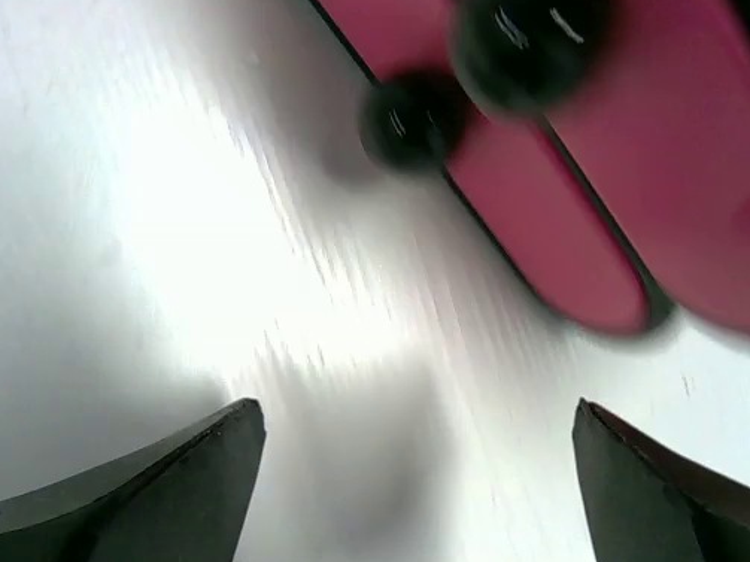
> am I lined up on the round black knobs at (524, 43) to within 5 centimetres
No.
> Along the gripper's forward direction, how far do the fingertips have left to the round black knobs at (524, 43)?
About 1.6 centimetres.
